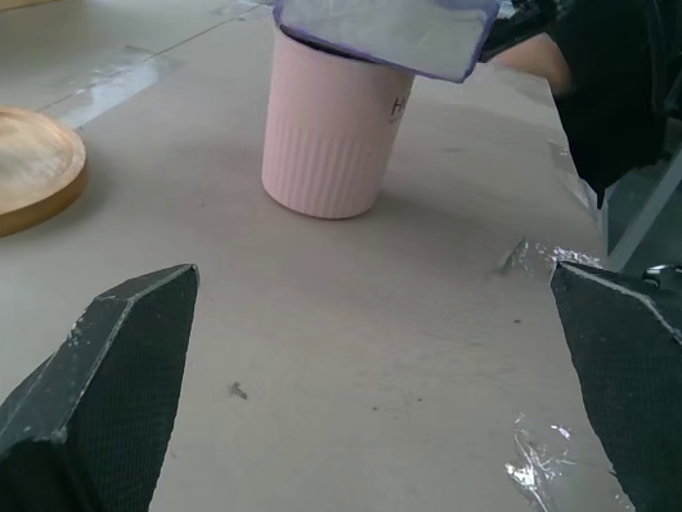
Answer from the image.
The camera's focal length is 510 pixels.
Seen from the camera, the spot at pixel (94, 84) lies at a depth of 15 inches.
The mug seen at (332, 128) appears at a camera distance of 10 inches.
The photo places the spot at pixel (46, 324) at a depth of 8 inches.
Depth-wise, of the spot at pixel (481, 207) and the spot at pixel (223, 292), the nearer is the spot at pixel (223, 292).
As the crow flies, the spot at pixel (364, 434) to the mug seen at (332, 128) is 6 inches.
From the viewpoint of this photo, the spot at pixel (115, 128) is 13 inches away.
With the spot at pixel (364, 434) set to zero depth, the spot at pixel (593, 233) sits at 6 inches.
